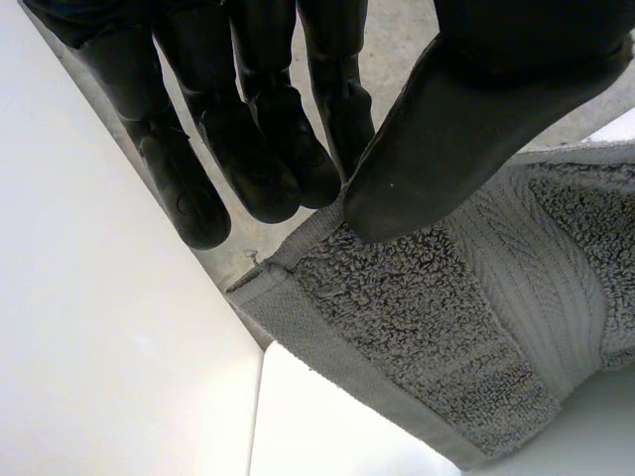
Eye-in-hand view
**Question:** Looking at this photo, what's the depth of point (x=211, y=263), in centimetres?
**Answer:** 66.9 cm from the camera.

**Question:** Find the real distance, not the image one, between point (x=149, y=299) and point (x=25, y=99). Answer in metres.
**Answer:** My estimate is 0.251 m.

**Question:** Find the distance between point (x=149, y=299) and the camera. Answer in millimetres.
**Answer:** Somewhere near 420 mm.

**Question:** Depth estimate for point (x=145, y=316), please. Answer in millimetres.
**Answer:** Roughly 392 mm.

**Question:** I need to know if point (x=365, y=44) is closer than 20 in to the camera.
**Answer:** No

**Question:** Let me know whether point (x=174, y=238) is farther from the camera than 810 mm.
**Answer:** No

